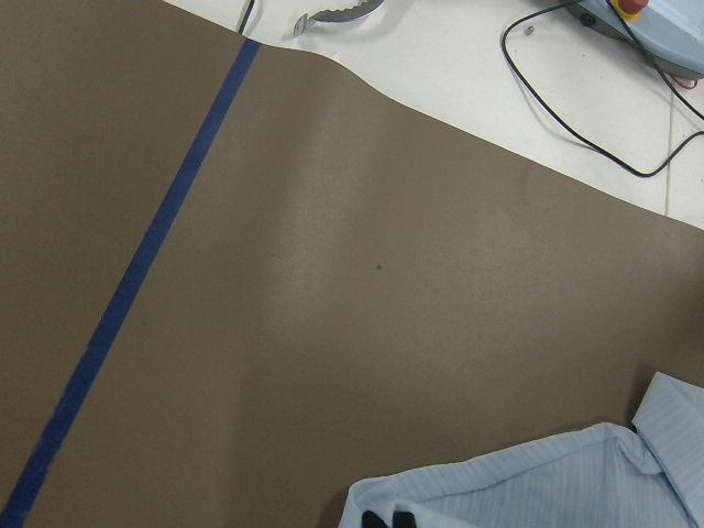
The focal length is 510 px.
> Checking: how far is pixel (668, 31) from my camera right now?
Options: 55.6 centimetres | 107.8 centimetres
55.6 centimetres
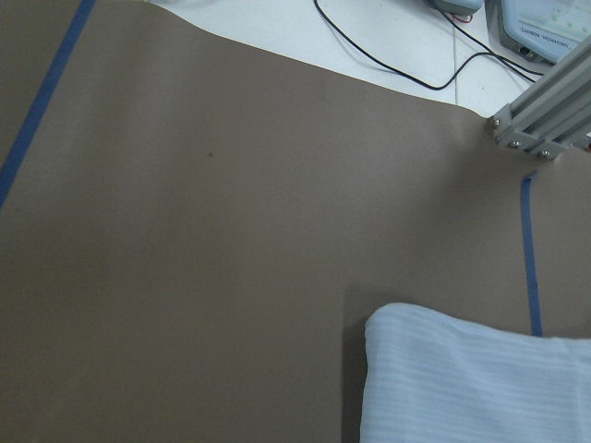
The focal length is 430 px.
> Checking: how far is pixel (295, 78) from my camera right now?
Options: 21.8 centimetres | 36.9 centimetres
36.9 centimetres
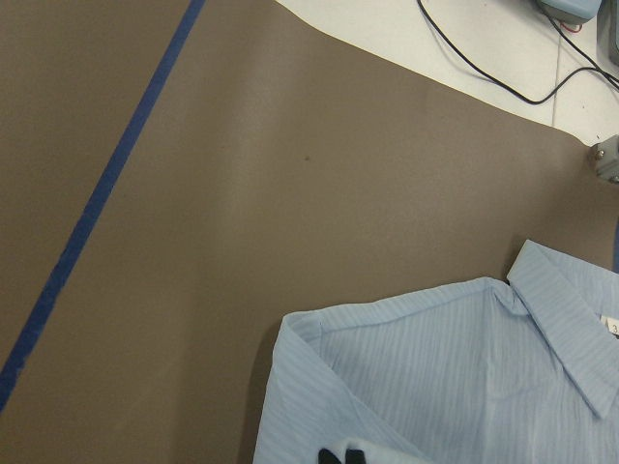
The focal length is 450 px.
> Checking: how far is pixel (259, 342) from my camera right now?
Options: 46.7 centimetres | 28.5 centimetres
28.5 centimetres
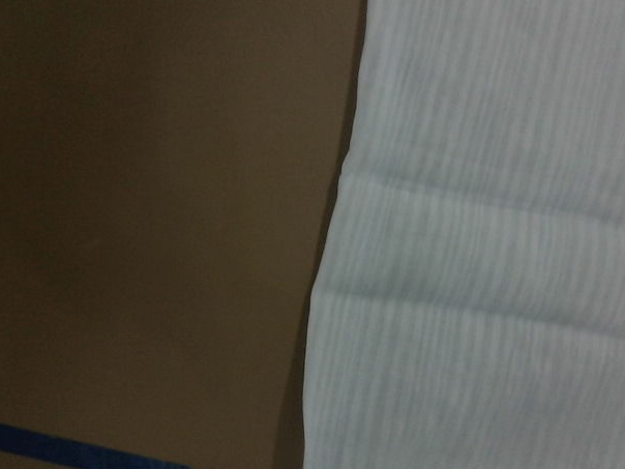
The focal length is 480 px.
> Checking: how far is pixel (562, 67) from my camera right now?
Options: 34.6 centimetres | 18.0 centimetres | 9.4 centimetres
18.0 centimetres
